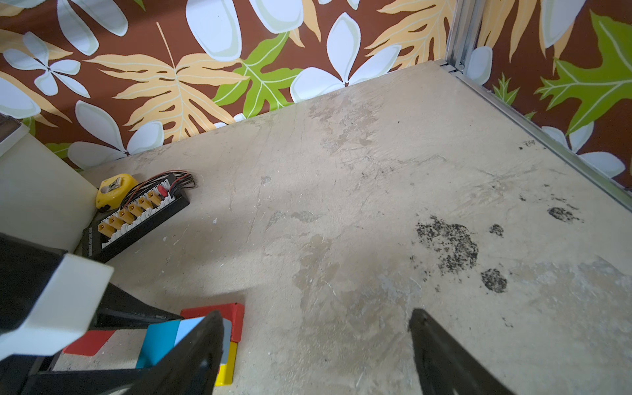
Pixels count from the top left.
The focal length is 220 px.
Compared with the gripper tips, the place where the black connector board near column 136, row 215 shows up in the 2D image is higher.
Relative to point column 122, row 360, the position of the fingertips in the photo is higher.
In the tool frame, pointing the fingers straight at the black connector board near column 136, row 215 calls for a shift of 25.2 centimetres left and 7.9 centimetres down.
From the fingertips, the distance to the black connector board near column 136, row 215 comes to 33.9 centimetres.
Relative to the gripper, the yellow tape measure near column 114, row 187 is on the left.
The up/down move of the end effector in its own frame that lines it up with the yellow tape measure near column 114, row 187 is 6.1 centimetres down.
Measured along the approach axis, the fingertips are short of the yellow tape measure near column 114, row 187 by 26.6 centimetres.
